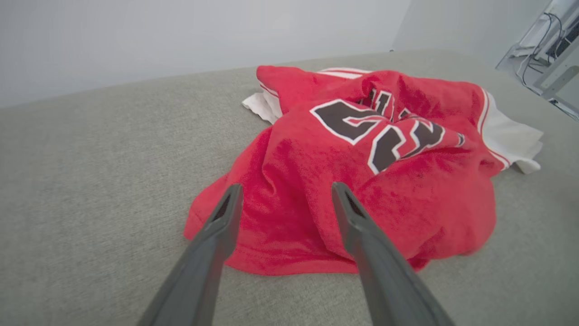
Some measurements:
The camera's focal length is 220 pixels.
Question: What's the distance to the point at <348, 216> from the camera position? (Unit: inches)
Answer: About 3.2 in.

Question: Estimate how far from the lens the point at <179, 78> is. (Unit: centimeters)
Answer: About 30.8 cm.

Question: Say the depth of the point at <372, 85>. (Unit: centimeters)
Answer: About 19.0 cm.

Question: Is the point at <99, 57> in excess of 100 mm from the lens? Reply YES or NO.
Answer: YES.

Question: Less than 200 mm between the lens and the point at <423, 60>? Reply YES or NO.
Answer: NO.

